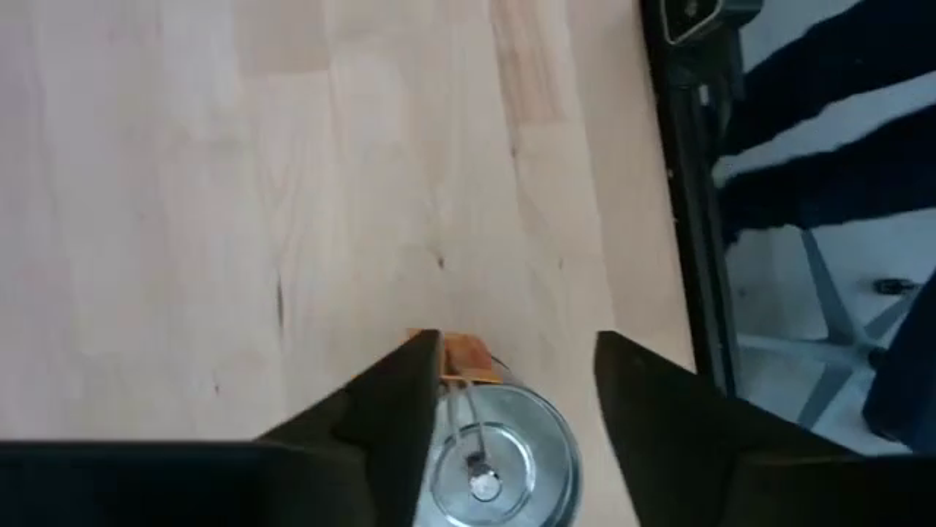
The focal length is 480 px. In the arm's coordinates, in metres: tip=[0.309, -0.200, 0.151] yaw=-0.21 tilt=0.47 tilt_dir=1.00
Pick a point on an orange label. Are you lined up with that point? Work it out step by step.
Orange label: pixel (467, 356)
Where the gripper would land: (443, 326)
Gap right in the image ≈ 0.003 m
Gap up in the image ≈ -0.011 m
Image right, in the arm's axes = (cos(yaw), sin(yaw)) = (cos(-0.21), sin(-0.21)) = (0.978, -0.208)
Image up, in the arm's axes = (-sin(yaw), cos(yaw)) = (0.208, 0.978)
Move = gap right · image right + gap up · image up = 0.003 · (0.978, -0.208) + (-0.011) · (0.208, 0.978) = (0.001, -0.011) m
Target = tip + move = (0.309, -0.200) + (0.001, -0.011) = (0.310, -0.211) m
Distance to move = √(0.001² + (-0.011)²) = 0.011 m
Lined up (within 0.02 m)? 0.011 < 0.02, so yes
